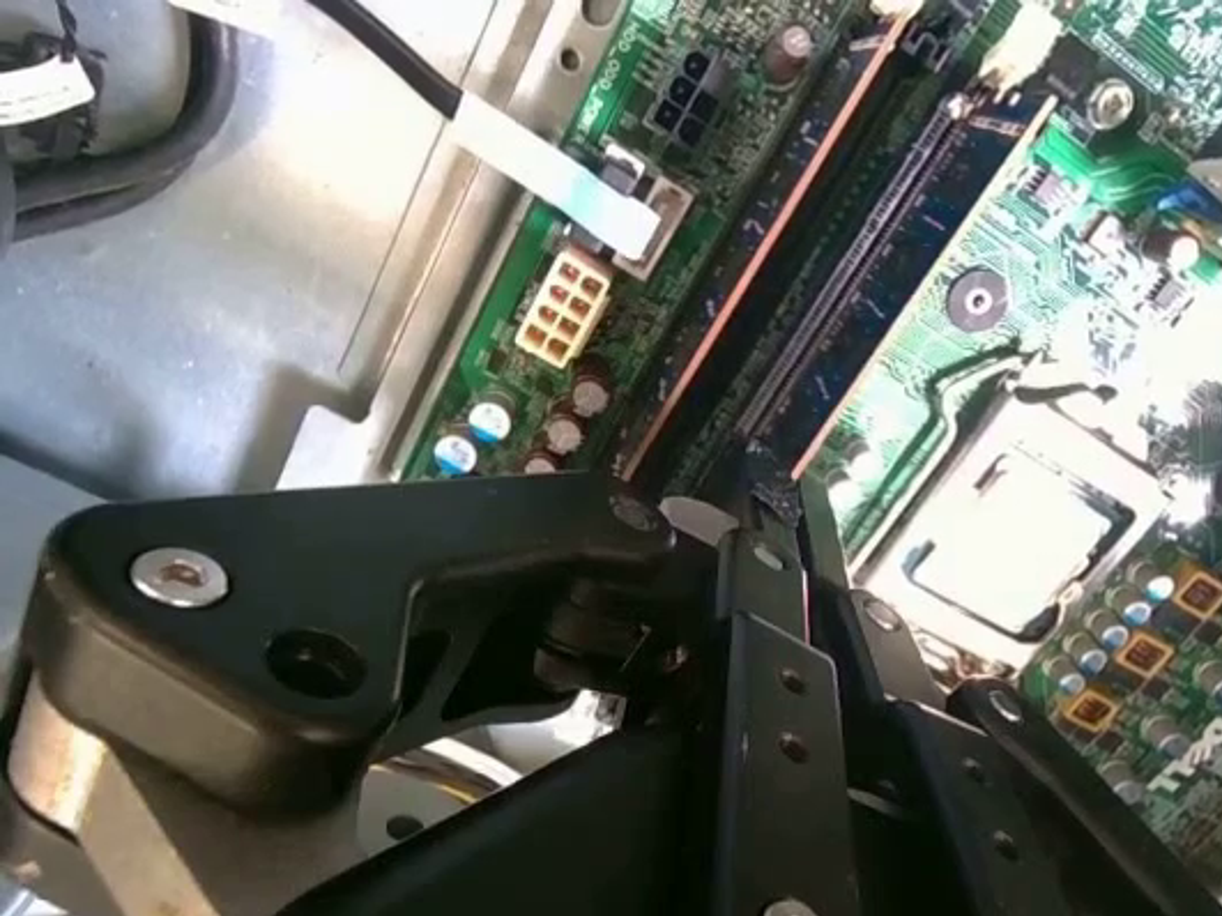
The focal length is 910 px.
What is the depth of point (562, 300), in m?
0.160
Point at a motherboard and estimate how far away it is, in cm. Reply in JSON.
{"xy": [1055, 277], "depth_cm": 17.3}
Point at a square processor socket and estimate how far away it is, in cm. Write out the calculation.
Pixel: (1036, 507)
Edges: (930, 634), (1097, 438)
Size in pixels = √((1097 − 930)² + (634 − 438)²) = 257 px
Real size ≈ 5.5 cm
Distance from the camera = focal length × real size / size in pixels = 910 × 5.5 / 257 = 19.5 cm
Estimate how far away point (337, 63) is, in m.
0.165
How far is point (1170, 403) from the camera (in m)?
0.186
